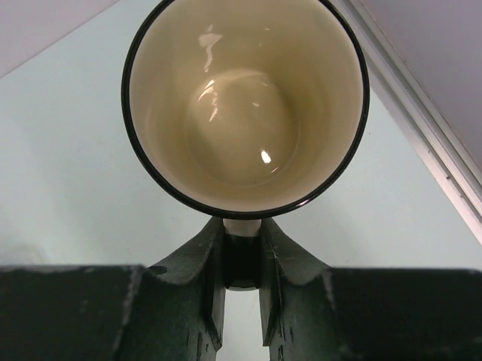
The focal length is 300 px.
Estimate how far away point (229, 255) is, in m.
0.13
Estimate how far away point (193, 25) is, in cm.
11.3
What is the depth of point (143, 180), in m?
0.35
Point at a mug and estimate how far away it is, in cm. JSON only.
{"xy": [246, 92], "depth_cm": 13.8}
